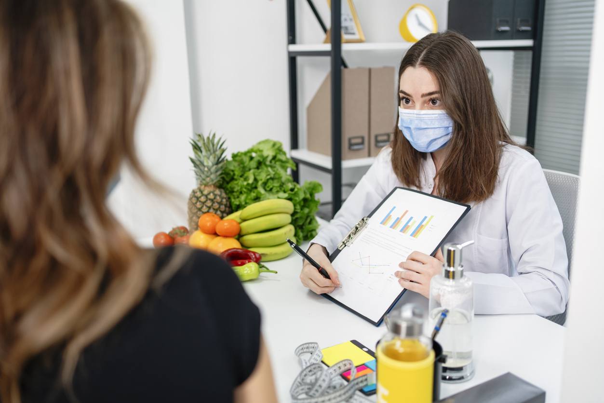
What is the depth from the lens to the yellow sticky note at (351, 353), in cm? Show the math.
Opposite edges: (322, 355), (374, 352)
Real size parallel to the image plane ≈ 9.8 cm
Size in the image = √((374 - 322)² + (355 - 352)²) = 52 px
Focal length ≈ 530 px
Distance = focal length · real size / size in the image = 530 · 9.8 / 52 = 99.9 cm
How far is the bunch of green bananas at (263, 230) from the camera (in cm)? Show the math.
Opposite edges: (223, 219), (291, 219)
Real size parallel to the image plane ≈ 20.5 cm
Size in the image = 291 - 223 = 68 px
Distance = focal length · real size / size in the image = 530 · 20.5 / 68 = 159.8 cm
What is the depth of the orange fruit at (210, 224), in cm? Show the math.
Opposite edges: (212, 213), (204, 233)
Real size parallel to the image plane ≈ 6.6 cm
Size in the image = √((212 - 204)² + (233 - 213)²) = 22 px
Distance = focal length · real size / size in the image = 530 · 6.6 / 22 = 159.0 cm
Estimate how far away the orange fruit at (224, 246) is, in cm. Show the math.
Opposite edges: (207, 249), (238, 241)
Real size parallel to the image plane ≈ 9.3 cm
Size in the image = √((238 - 207)² + (249 - 241)²) = 32 px
Distance = focal length · real size / size in the image = 530 · 9.3 / 32 = 154.0 cm
